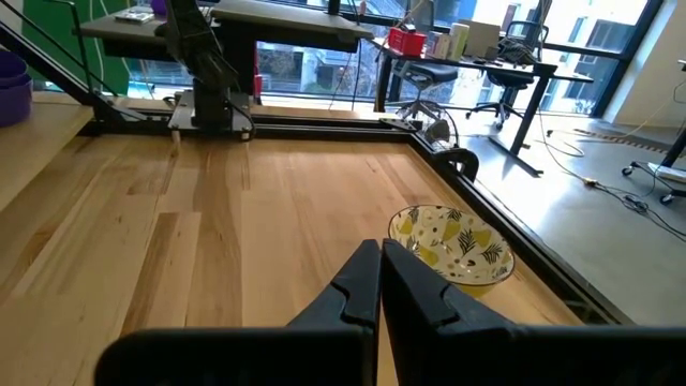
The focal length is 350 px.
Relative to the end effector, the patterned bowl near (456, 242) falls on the right.
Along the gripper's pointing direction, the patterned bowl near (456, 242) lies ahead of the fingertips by 9.6 inches.
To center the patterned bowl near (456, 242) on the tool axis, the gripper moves 4.2 inches right and 5.0 inches down.
